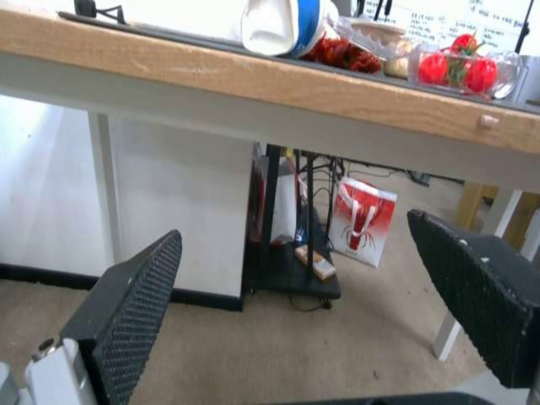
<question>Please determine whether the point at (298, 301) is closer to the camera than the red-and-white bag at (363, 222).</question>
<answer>yes</answer>
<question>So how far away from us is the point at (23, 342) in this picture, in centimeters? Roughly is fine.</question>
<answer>81 cm</answer>
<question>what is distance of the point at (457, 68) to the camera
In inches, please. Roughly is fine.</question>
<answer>11 in</answer>
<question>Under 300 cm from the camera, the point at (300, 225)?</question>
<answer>yes</answer>
